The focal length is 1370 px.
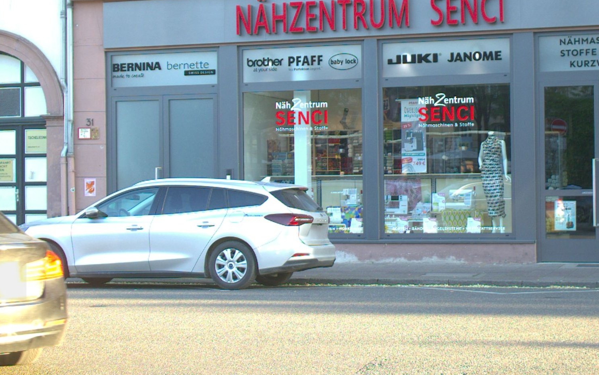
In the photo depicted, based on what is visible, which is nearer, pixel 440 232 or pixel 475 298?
pixel 475 298

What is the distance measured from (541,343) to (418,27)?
36.4 ft

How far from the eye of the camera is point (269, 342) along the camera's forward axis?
1158 centimetres

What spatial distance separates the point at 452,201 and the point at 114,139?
5.81m

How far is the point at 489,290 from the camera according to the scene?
710 inches

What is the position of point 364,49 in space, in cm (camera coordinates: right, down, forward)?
(104, -219, 2196)

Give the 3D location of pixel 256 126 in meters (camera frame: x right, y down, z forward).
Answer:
(-0.73, -1.02, 23.14)

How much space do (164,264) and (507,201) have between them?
241 inches

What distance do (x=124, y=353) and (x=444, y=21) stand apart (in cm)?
1159

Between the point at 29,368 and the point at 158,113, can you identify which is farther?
the point at 158,113

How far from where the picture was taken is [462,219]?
22.3 m

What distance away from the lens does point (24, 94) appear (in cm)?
2431

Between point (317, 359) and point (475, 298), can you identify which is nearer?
point (317, 359)

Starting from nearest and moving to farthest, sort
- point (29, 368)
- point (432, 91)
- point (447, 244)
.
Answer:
point (29, 368)
point (447, 244)
point (432, 91)

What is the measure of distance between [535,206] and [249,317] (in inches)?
330

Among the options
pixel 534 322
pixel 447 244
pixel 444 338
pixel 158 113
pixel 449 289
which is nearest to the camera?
pixel 444 338

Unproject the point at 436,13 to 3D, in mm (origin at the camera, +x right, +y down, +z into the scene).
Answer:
(2136, -2696, 21392)

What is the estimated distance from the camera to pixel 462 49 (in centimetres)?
2146

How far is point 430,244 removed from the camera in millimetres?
21468

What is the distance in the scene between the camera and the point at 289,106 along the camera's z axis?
2233cm

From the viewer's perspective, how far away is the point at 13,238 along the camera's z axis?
9.27m

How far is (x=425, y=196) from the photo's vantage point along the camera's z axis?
2291cm

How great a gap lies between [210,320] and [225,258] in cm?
449
